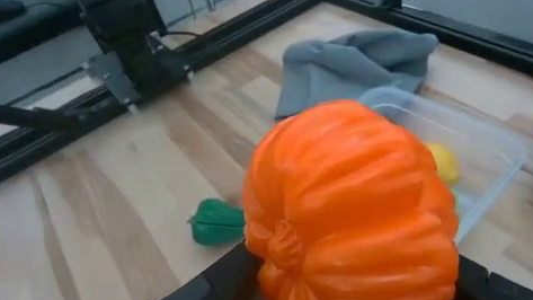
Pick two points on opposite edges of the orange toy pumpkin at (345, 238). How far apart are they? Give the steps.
Actual size ≈ 4.1 cm
Edges: (264, 261), (453, 209)
Size in the image = √((453 − 264)² + (261 − 209)²) = 196 px
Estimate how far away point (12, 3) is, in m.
0.760
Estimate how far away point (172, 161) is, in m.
0.487
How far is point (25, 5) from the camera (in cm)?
78.6
